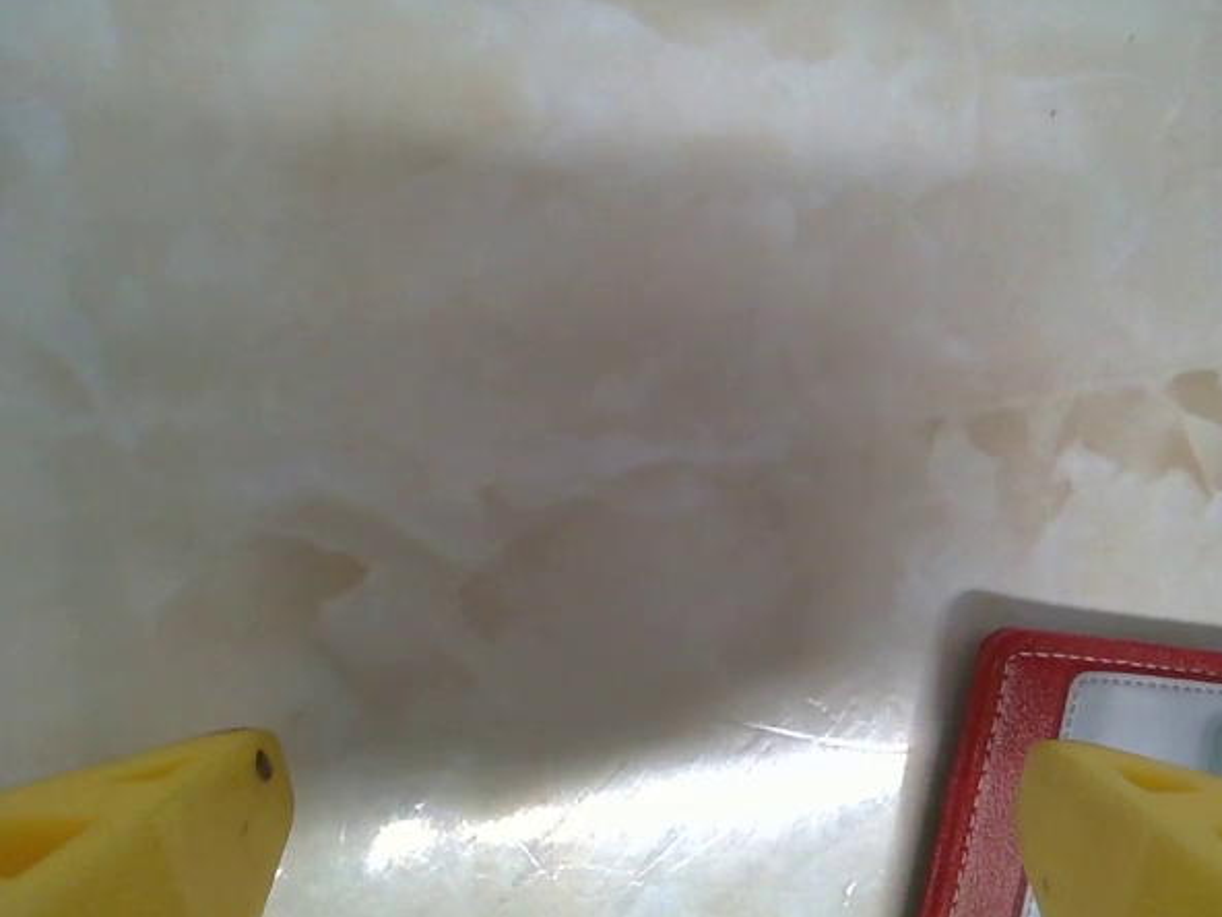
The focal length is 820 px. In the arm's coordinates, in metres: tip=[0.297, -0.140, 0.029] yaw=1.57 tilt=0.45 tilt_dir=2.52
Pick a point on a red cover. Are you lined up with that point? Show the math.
Red cover: pixel (1024, 674)
Going straight down, the gripper lands at: (618, 719)
Offset right in the image ≈ 0.059 m
Offset up in the image ≈ 0.004 m
Image right, in the arm's axes = (cos(yaw), sin(yaw)) = (cos(1.57), sin(1.57)) = (0.001, 1.000)
Image up, in the arm's axes = (-sin(yaw), cos(yaw)) = (-1.000, 0.001)
Move = offset right × image right + offset up × image up = 0.059 × (0.001, 1.000) + 0.004 × (-1.000, 0.001) = (-0.004, 0.059) m
New position = tip + move = (0.297, -0.140) + (-0.004, 0.059) = (0.293, -0.081) m
Distance to move = √((-0.004)² + 0.059²) = 0.059 m
Lined up (within 0.02 m)? 0.059 ≥ 0.02, so no
